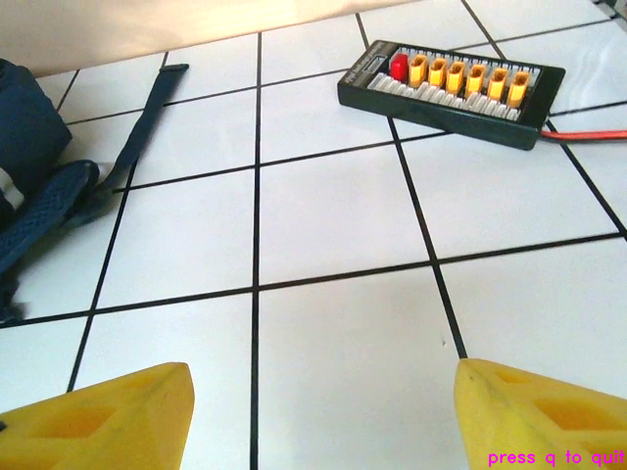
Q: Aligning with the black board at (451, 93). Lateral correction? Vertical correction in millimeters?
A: 93 millimeters to the right and 44 millimeters up
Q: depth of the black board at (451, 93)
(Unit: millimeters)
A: 268 millimeters
